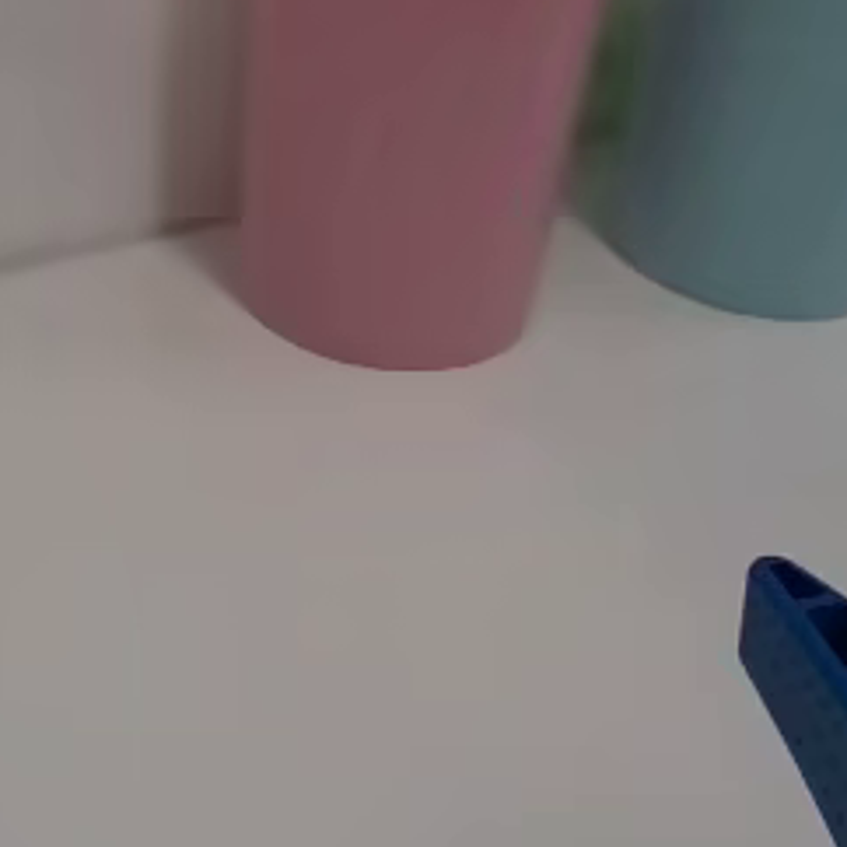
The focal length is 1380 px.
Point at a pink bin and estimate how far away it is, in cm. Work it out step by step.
Pixel: (418, 43)
Opposite edges: (251, 78), (576, 100)
Apparent size = √((576 - 251)² + (100 - 78)²) = 326 px
Physical size ≈ 14.2 cm
Distance from the camera = focal length × physical size / apparent size = 1380 × 14.2 / 326 = 60.1 cm
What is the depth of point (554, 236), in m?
0.76
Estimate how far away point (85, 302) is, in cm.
66.1
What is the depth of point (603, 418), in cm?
60.3
